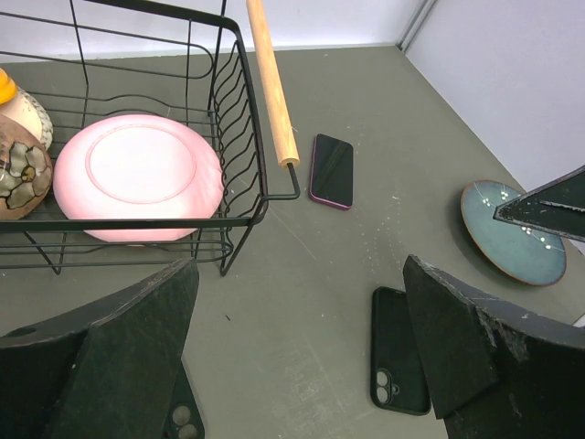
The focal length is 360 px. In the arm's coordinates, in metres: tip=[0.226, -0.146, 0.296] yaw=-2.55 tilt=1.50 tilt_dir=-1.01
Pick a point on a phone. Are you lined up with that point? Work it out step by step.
Phone: at (332, 173)
Going straight down, the gripper lands at: (220, 389)
Offset right in the picture ≈ 0.135 m
Offset up in the picture ≈ 0.327 m
Picture right, in the arm's axes = (cos(yaw), sin(yaw)) = (cos(-2.55), sin(-2.55)) = (-0.830, -0.558)
Picture up, in the arm's axes = (-sin(yaw), cos(yaw)) = (0.558, -0.830)
Move = offset right × picture right + offset up × picture up = 0.135 × (-0.830, -0.558) + 0.327 × (0.558, -0.830) = (0.070, -0.347) m
Target = tip + move = (0.226, -0.146) + (0.070, -0.347) = (0.296, -0.493) m
Distance to move = √(0.070² + (-0.347)²) = 0.354 m
Lined up (within 0.02 m)? 0.354 ≥ 0.02, so no
